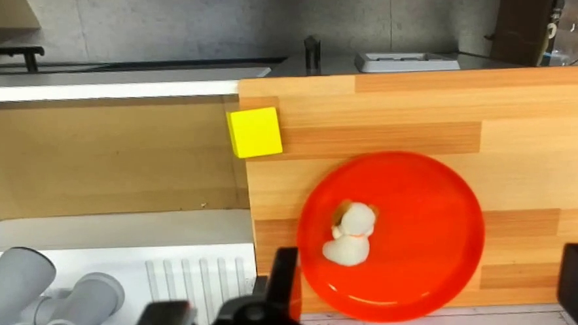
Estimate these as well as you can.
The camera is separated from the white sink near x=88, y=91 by 17.7in.
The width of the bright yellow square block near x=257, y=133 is 1.7in.
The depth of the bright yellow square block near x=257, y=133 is 16.7in.
